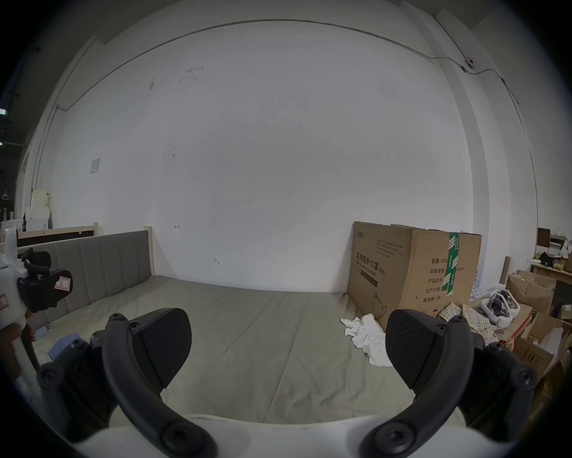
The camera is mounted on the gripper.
### Judge whether the spot at 363,147 lies more than 200 cm away from the camera.
No.

### Tell me how far into the scene the spot at 355,247 sits, measured from the camera. (Unit: centimeters) Tell me briefly.
Approximately 109.5 cm.

### From this vantage point, how far off is the spot at 225,361? (Unit: centimeters) Tell me briefly.
Roughly 47.1 cm.

